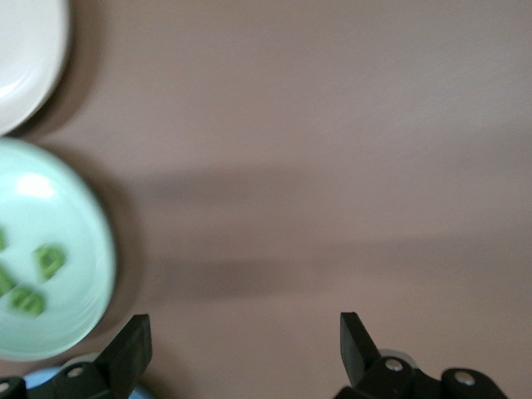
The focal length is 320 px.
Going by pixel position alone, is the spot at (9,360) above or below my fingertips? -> Below.
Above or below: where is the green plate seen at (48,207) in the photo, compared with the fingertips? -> Above.
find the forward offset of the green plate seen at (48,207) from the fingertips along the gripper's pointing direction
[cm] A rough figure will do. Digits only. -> 13
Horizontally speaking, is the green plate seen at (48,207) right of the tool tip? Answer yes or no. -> No.
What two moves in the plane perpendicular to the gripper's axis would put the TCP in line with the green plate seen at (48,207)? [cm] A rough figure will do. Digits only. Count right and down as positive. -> -18, -4
